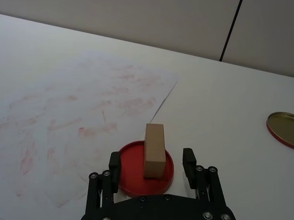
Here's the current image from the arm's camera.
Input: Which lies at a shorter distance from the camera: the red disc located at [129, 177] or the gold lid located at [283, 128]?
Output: Closer: the red disc
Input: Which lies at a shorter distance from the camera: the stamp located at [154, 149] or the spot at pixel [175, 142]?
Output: Closer: the stamp located at [154, 149]
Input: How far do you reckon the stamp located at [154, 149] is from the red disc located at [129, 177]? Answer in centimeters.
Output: Approximately 4.6 cm.
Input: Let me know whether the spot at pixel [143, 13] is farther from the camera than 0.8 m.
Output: nope
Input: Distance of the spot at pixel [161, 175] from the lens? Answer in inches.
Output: It's about 7.5 in away.
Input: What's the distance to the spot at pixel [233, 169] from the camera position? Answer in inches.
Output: Approximately 8.5 in.
